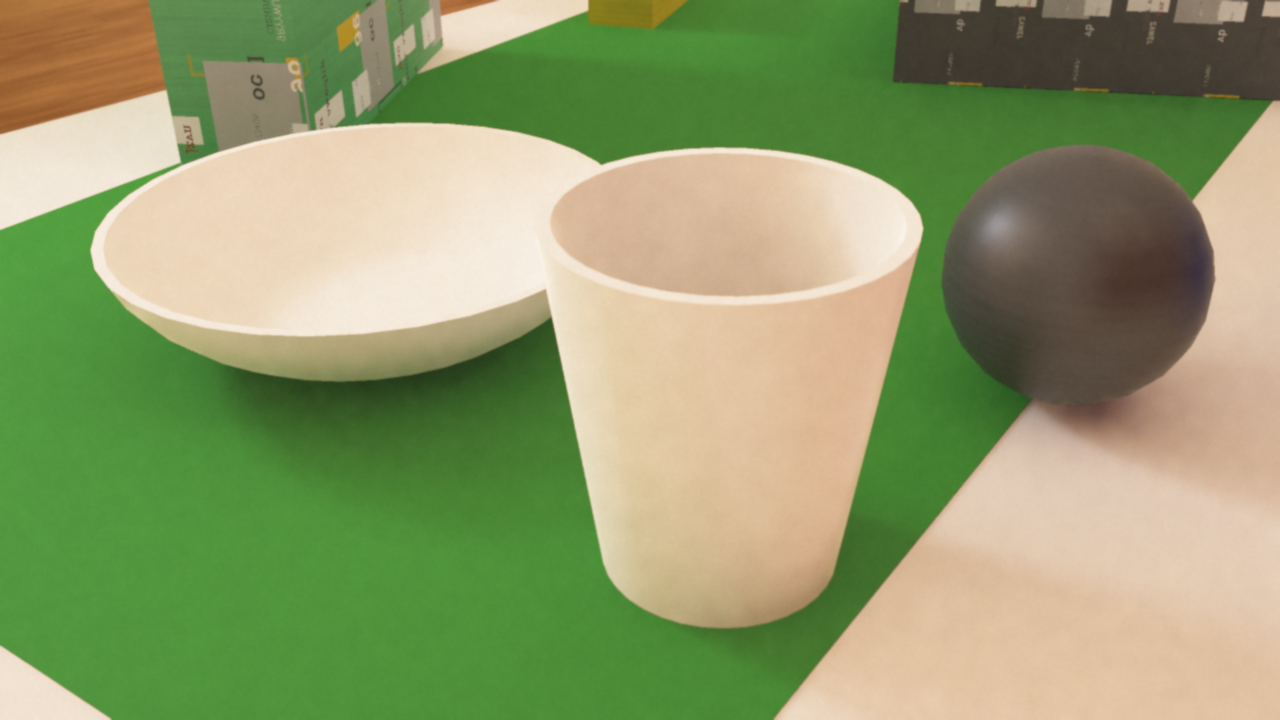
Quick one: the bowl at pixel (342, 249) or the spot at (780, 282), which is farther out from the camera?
The bowl at pixel (342, 249).
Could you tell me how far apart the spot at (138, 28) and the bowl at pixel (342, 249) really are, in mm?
437 millimetres.
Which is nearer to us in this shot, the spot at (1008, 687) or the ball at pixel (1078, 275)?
The spot at (1008, 687).
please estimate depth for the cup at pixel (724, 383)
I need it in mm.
230 millimetres.
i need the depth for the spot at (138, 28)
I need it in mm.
774 millimetres.
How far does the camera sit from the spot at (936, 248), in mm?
429 millimetres.
